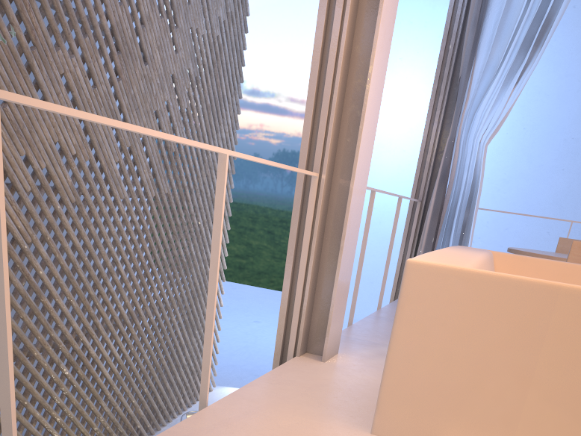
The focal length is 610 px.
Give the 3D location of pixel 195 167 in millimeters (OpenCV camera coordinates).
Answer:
(-698, -332, 4996)

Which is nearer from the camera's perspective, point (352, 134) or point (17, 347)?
point (352, 134)

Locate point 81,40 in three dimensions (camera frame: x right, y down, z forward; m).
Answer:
(-0.98, -0.76, 3.43)

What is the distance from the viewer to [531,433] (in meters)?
1.11

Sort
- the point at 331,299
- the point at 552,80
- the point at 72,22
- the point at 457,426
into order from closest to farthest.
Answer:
the point at 457,426
the point at 331,299
the point at 72,22
the point at 552,80

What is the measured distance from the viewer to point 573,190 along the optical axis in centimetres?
908

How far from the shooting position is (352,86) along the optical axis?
6.03ft

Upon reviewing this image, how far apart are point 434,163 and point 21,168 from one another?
201cm

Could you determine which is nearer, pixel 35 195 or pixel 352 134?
pixel 352 134

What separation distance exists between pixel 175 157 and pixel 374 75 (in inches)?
119

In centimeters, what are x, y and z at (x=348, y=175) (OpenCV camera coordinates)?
(15, -10, 184)

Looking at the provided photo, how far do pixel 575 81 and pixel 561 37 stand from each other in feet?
1.76

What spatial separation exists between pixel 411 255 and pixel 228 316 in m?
6.45

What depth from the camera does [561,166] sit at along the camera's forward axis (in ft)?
30.0

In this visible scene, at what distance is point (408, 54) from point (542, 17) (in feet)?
21.7

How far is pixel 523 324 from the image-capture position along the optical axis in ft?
3.70

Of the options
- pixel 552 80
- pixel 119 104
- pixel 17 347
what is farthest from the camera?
pixel 552 80

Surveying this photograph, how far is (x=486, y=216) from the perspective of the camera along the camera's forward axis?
30.9 feet

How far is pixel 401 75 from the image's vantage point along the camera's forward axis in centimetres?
989

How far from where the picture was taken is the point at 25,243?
9.76 ft

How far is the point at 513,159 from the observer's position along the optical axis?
30.7 ft

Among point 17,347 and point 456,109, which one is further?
point 456,109

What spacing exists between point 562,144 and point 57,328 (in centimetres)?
769
